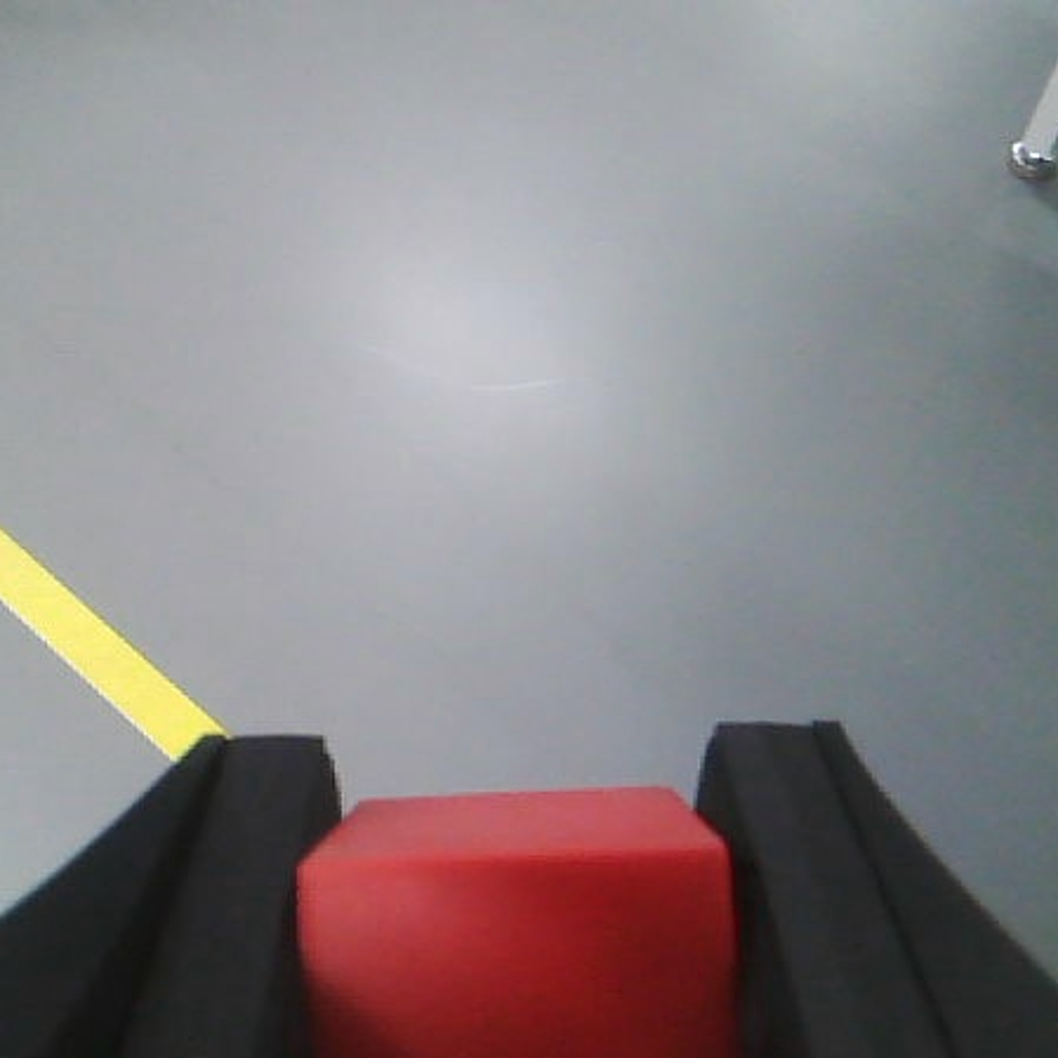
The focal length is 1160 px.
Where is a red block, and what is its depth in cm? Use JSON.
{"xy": [517, 955], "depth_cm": 9.5}
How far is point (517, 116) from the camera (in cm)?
164.9
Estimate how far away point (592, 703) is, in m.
1.206
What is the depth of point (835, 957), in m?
0.086
